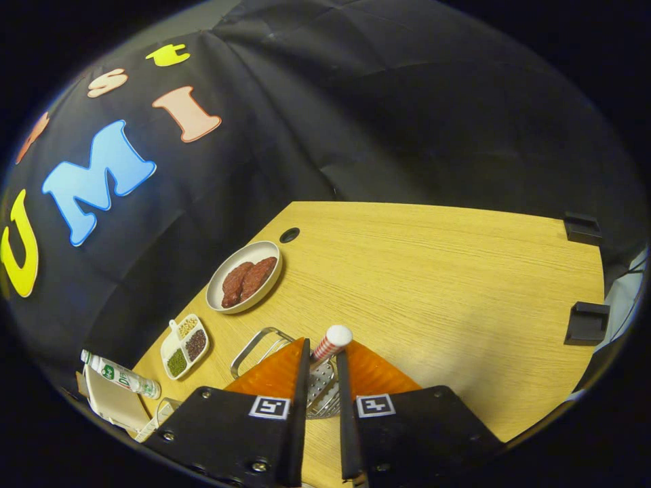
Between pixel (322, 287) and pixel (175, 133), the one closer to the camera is pixel (322, 287).
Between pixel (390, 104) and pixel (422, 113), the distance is 107 millimetres.
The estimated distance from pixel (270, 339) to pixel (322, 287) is 128 millimetres.
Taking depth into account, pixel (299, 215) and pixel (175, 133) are 553 millimetres apart.
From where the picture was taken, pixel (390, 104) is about 540 millimetres away.
